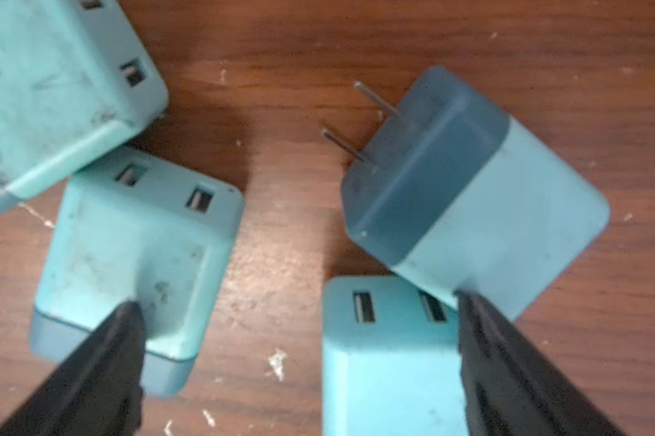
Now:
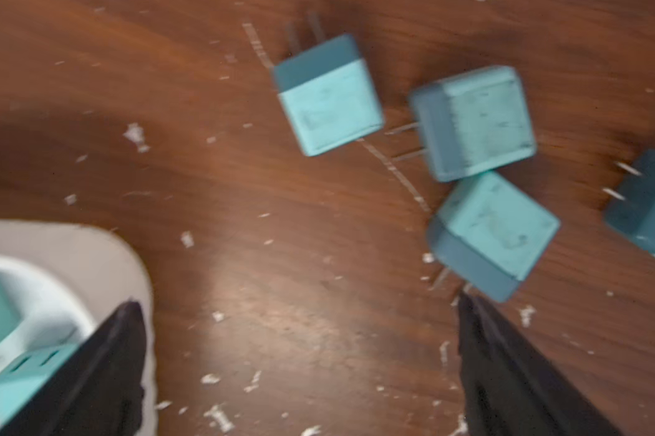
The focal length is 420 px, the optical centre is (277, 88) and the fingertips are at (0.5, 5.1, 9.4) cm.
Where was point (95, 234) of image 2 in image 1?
out of view
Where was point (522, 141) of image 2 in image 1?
[98, 110]
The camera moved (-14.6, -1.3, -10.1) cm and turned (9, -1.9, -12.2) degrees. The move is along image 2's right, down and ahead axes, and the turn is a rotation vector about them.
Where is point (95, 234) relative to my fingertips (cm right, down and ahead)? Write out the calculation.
In image 1: out of view, so can't triangulate
Depth by eye ≈ 23.2 cm
Right of the camera ≈ -10.1 cm
Down from the camera ≈ 7.6 cm
Offset = (right, down, depth) − fingertips = (-10.1, 7.6, 23.2) − (0.5, 5.1, 9.4) = (-10.6, 2.5, 13.8) cm
Would the fingertips close on that exact spot? no
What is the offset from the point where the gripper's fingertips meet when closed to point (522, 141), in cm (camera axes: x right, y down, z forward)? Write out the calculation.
In image 1: (98, 110)
Lens distortion: small
With the camera's turn undone = (98, 110) rotated by (-9, 1.9, 12.2) degrees = (104, 139)
Shift in x = 104 − 522 = -418 px
Pixels from centre = 104 − 277 = -173 px
Depth = (focal length × move right − pixels from centre × move ahead) / shift = (420 × (-14.6) − (-173) × (-10.1)) / (-418) = (-6132 − 1747.3) / (-418) = -7879.3 / (-418) = 18.9 cm
Right of the camera = (x − centre x) × depth / focal length = (522 − 277) × 18.9 / 420 = 11.0 cm
Down from the camera = (y − centre y) × depth / focal length = (141 − 88) × 18.9 / 420 = 2.4 cm
Offset = (right, down, depth) − fingertips = (11.0, 2.4, 18.9) − (0.5, 5.1, 9.4) = (10.5, -2.7, 9.5) cm
Would the fingertips close on that exact spot? no
